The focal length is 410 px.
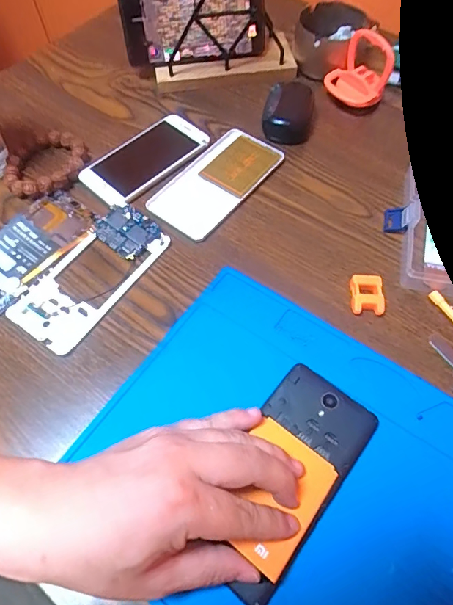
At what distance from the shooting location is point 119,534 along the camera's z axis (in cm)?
21.0

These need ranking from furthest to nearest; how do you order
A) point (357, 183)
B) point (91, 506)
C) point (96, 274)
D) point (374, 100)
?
1. point (374, 100)
2. point (357, 183)
3. point (96, 274)
4. point (91, 506)

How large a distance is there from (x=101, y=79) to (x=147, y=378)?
15.89 inches

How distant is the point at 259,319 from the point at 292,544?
0.163 metres

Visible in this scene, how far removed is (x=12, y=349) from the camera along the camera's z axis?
0.339 metres

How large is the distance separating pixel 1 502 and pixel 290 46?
563 mm

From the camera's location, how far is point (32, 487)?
0.234 meters

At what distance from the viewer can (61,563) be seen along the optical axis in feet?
0.707

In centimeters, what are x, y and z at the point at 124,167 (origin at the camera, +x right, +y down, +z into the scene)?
(-11.7, -15.4, 47.2)

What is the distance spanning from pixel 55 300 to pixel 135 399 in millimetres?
115

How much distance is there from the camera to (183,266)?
14.77 inches

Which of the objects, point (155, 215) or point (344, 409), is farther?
point (155, 215)

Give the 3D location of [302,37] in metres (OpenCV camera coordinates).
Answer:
(0.091, -0.320, 0.499)

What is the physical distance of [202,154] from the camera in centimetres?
43.7

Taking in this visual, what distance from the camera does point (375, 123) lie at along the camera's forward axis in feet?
1.563

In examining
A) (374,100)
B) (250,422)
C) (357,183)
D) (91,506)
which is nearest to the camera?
(91,506)

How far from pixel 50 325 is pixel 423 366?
1.002 ft

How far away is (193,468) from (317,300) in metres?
0.188

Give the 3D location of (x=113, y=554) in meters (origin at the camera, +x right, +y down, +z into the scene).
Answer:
(-0.057, 0.128, 0.210)

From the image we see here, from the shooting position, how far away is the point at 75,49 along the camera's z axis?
0.556 meters

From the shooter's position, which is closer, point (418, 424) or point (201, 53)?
point (418, 424)

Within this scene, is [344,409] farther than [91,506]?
Yes

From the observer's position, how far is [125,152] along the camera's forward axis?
0.456 meters
